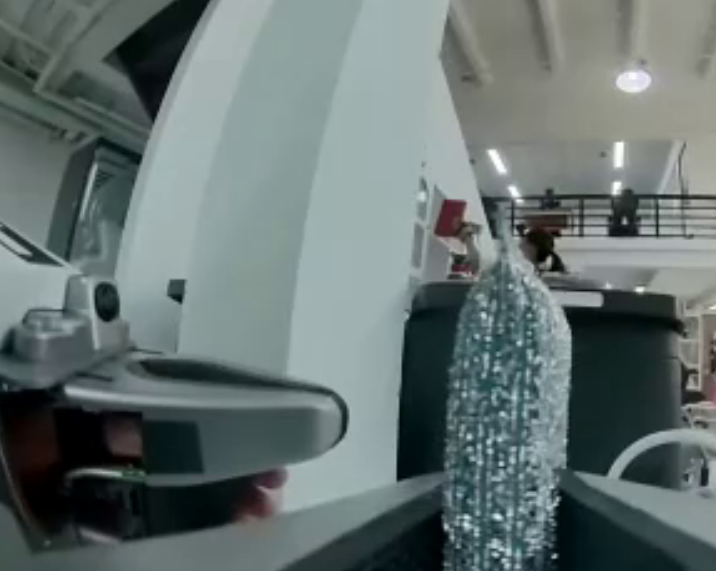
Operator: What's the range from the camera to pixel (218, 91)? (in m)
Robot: 1.33m
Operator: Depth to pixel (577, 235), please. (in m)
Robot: 5.88m
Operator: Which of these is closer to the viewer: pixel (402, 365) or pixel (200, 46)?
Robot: pixel (402, 365)
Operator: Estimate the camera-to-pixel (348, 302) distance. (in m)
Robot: 0.49m
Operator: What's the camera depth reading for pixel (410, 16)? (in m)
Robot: 0.56m
